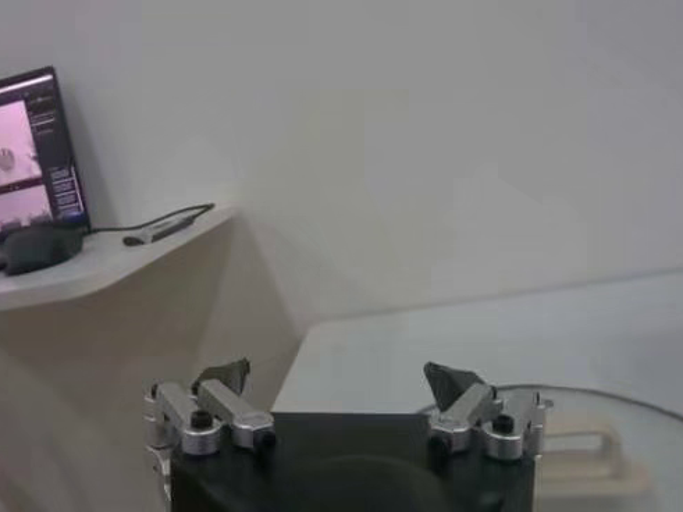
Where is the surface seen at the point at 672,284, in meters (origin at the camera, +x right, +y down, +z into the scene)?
(0.419, 0.036, 0.592)

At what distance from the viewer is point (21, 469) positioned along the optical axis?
0.88 meters

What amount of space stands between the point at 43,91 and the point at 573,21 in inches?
28.94

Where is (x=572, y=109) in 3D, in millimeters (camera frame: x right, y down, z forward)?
(297, -189, 600)

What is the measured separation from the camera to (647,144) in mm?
599

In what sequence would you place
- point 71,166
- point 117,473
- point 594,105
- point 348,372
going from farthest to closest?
point 117,473, point 71,166, point 594,105, point 348,372

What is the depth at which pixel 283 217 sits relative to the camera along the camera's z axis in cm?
69.0

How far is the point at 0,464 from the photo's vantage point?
0.88 metres

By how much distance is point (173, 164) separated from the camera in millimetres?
692

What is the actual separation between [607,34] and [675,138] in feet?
0.52

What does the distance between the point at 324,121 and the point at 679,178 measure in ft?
1.54

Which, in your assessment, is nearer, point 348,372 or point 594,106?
point 348,372

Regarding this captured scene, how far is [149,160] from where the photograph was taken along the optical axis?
27.36 inches

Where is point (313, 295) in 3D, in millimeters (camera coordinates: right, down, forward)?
(-44, 62, 715)

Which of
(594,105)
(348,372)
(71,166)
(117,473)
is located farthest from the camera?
(117,473)

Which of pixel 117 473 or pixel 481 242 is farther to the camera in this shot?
pixel 117 473

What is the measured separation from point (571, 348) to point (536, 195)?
0.22 meters

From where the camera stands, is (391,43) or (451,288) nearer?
(391,43)

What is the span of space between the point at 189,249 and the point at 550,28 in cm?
59.1

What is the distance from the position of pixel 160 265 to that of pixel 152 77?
289 mm

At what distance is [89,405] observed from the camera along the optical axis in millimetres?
824

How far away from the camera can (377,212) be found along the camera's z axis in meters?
0.67

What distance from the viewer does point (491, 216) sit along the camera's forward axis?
647mm
